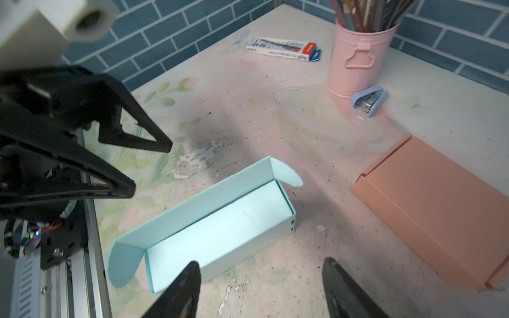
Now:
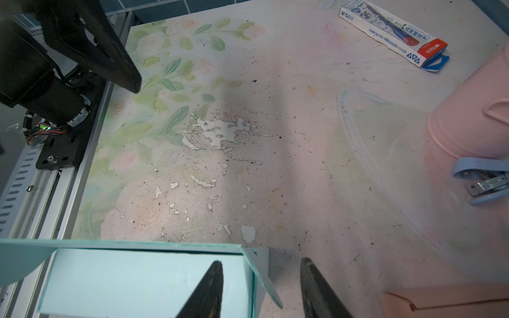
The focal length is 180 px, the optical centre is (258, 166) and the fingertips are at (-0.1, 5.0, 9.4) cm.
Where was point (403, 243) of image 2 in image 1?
[349, 155]
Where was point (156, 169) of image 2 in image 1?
[163, 207]
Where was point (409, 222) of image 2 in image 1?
[346, 143]
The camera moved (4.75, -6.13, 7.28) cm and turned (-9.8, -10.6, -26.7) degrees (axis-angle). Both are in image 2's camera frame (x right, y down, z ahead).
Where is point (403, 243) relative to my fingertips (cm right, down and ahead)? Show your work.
Match in image 1: (349, 155)
Lens distortion: small, but non-square pixels can throw off triangulation
Depth ≈ 20.2 cm
Right of the camera ≈ 16.3 cm
Down from the camera ≈ 8.1 cm
From the fingertips = (right, down, depth) - fingertips = (16.3, 8.1, 20.2) - (-0.1, 5.0, 9.4) = (16.4, 3.1, 10.8) cm
Between the fingers? no
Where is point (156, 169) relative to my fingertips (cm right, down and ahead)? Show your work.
Match in image 1: (163, 207)
Lens distortion: small
With the camera's turn undone = (163, 207) rotated by (9.8, 10.6, 26.7) degrees = (201, 139)
Disparity in x = 201 - 156 = 45 px
Pixels from centre = 201 - 258 = -57 px
Depth = (focal length · move right - pixels from centre · move ahead) / disparity = (180 · 4.75 - (-57) · 7.28) / 45 = (855 - (-414.96)) / 45 = 1269.96 / 45 = 28.2 cm
Right of the camera ≈ -16.2 cm
Down from the camera ≈ 0.5 cm
From the fingertips = (right, down, depth) - fingertips = (-16.2, 0.5, 28.2) - (-0.1, 5.0, 9.4) = (-16.1, -4.5, 18.8) cm
Between the fingers? no
